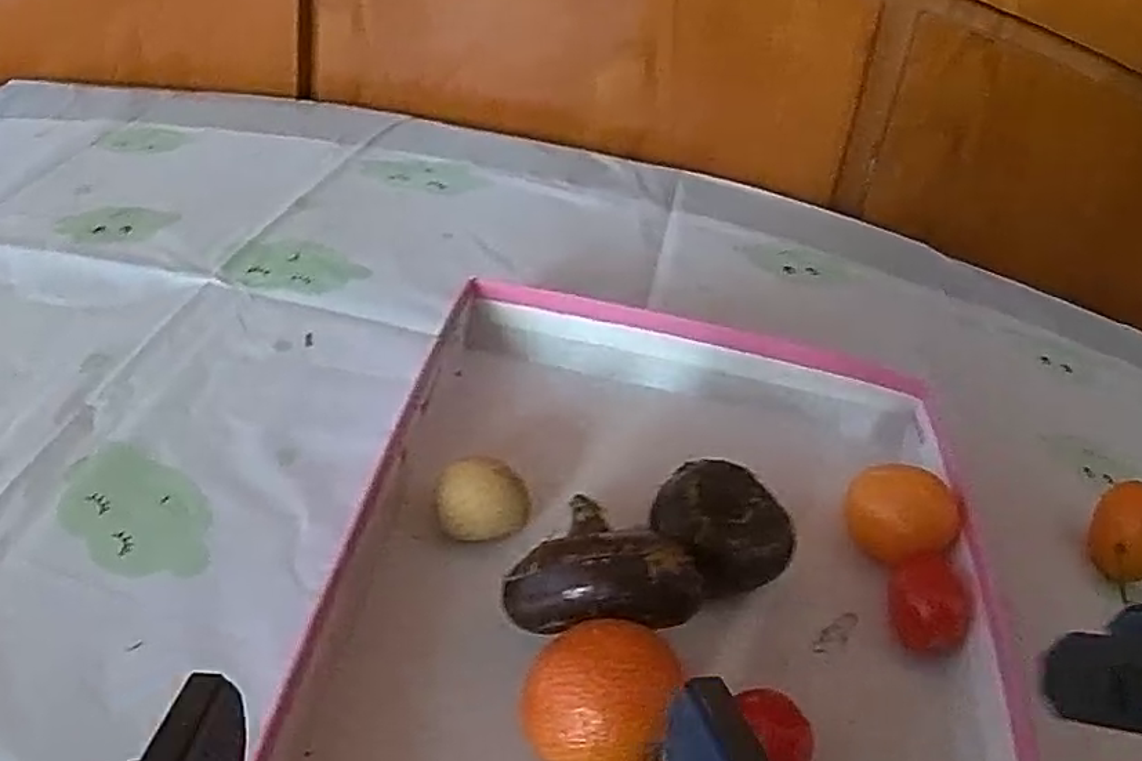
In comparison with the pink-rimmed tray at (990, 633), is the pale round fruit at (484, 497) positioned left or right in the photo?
left
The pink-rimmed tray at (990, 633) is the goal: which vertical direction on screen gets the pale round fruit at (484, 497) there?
down
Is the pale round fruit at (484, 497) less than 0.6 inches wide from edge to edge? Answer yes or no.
no
